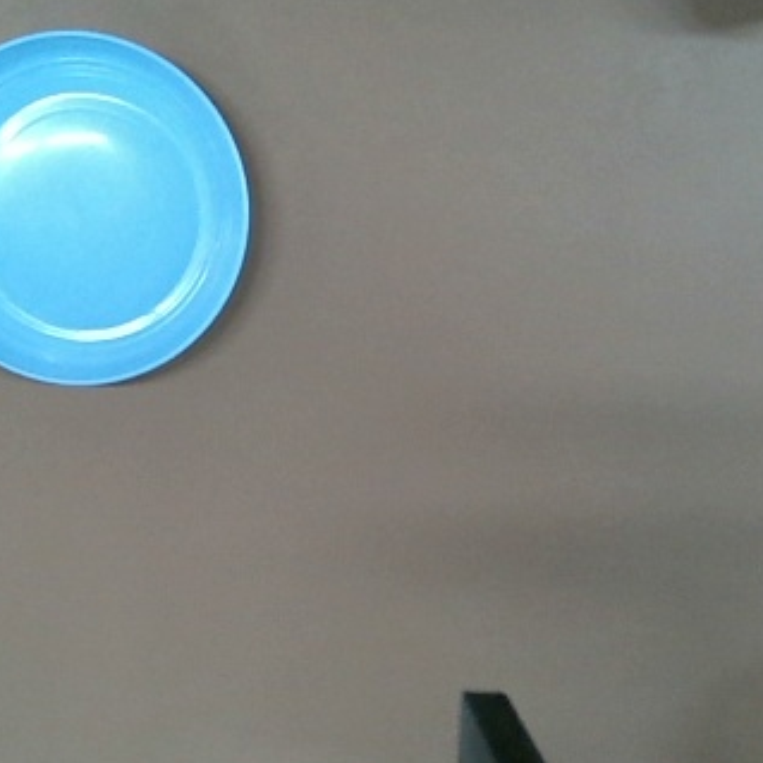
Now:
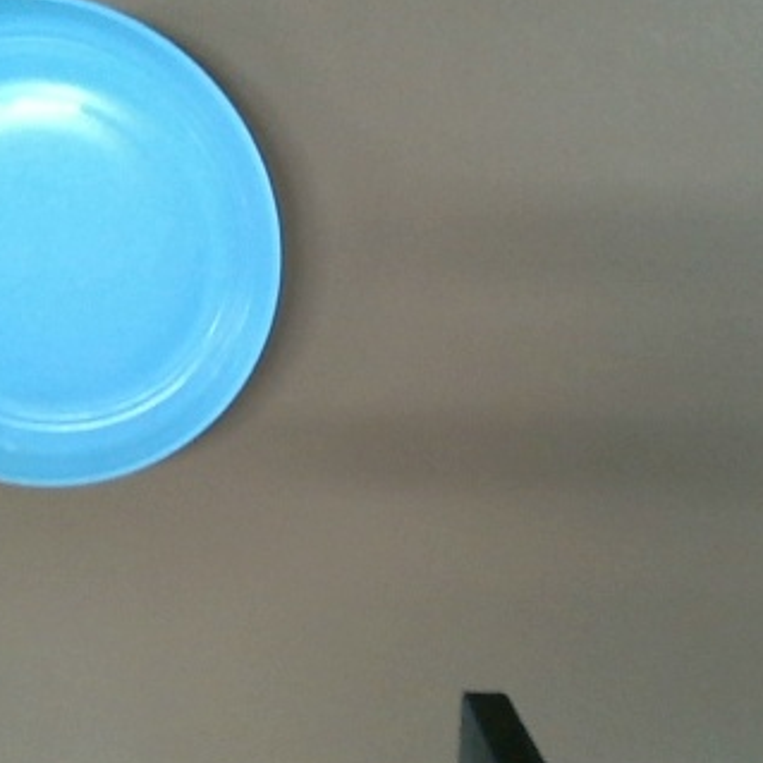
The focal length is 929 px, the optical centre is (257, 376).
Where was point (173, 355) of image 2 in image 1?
[171, 291]
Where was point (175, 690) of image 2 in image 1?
[167, 567]
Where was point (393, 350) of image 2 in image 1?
[331, 291]
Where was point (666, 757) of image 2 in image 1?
[553, 629]
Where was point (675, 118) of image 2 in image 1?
[523, 125]
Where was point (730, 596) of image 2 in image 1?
[593, 490]
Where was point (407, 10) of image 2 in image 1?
[336, 51]
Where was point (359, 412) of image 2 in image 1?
[307, 339]
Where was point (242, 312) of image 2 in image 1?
[221, 258]
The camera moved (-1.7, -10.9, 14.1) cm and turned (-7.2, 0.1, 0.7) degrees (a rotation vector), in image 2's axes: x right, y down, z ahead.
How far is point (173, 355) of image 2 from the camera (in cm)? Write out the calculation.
Same point in image 1: (171, 291)
Lens distortion: small
Without the rotation = (171, 291) rotated by (7.2, -0.1, -0.7) degrees = (166, 172)
Disparity in y = 172 - 355 = -183 px
Pixels from centre = 172 - 376 = -204 px
Depth = (focal length * move down - pixels from centre * move ahead) / disparity = (929 * (-10.9) - (-204) * 14.1) / (-183) = (-10126.1 - (-2876.4)) / (-183) = -7249.7 / (-183) = 39.6 cm
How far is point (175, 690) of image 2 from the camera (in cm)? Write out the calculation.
Same point in image 1: (167, 567)
Lens distortion: small
Without the rotation = (167, 567) rotated by (7.2, -0.1, -0.7) degrees = (169, 449)
Disparity in y = 449 - 690 = -241 px
Pixels from centre = 449 - 376 = 73 px
Depth = (focal length * move down - pixels from centre * move ahead) / disparity = (929 * (-10.9) - 73 * 14.1) / (-241) = (-10126.1 - 1029.3) / (-241) = -11155.4 / (-241) = 46.3 cm
